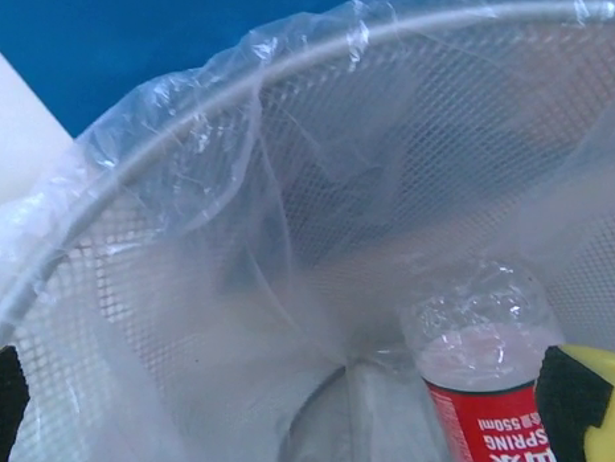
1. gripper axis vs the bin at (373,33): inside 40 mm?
nope
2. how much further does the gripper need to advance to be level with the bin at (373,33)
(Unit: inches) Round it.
about 3 in
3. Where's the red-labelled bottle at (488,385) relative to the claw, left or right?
right
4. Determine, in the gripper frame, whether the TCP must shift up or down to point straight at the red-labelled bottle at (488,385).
down
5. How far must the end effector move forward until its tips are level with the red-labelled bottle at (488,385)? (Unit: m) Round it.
about 0.09 m
